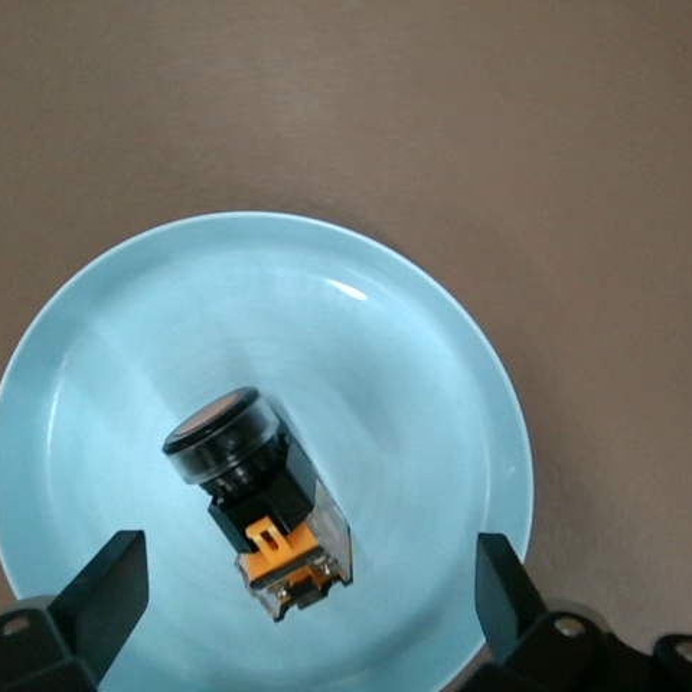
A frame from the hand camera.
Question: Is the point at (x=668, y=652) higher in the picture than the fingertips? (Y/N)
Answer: N

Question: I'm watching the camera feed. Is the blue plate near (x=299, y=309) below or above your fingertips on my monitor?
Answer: above

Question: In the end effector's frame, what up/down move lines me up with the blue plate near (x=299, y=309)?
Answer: up: 74 millimetres

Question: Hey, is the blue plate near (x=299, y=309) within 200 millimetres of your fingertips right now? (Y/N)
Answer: Y

